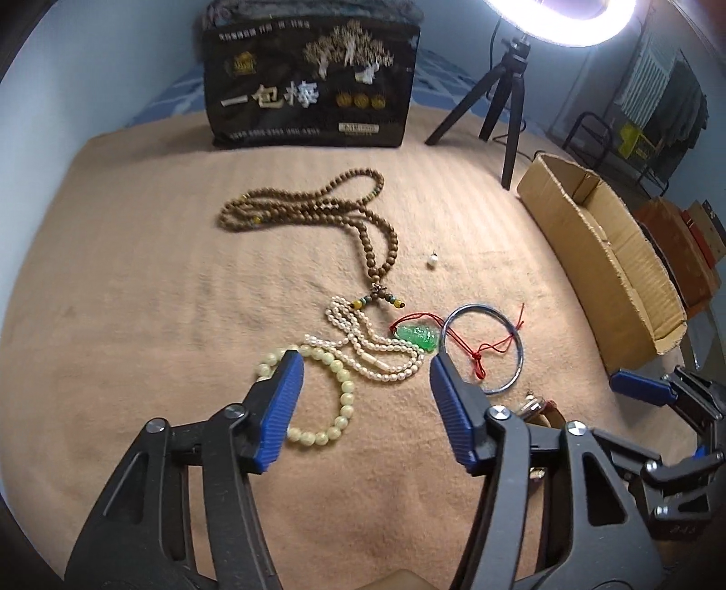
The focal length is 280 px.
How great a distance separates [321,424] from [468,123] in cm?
50.5

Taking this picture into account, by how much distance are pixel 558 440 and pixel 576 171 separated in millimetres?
383

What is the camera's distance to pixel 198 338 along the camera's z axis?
15.9cm

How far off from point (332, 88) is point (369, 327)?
0.843 ft

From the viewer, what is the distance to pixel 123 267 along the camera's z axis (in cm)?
17.3

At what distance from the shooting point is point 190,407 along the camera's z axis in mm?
134

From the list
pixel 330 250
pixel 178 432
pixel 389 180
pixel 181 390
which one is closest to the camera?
pixel 178 432

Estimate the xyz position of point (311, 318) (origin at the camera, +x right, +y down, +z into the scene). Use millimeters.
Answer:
(-34, 21, 181)

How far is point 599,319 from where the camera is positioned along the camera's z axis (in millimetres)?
194

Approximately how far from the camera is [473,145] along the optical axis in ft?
1.189

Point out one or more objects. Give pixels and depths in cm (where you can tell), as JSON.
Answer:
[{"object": "bed", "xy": [136, 272], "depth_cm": 17.3}, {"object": "pale bead bracelet", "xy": [327, 390]}]

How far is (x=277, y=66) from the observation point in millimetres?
221

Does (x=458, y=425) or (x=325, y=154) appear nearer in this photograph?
(x=458, y=425)

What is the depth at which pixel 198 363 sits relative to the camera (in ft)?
0.493

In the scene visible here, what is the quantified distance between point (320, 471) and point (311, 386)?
0.052 meters

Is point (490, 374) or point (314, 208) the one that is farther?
point (314, 208)

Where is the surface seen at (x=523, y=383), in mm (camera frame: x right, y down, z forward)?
(118, 71, 173)

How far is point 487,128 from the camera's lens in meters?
0.363
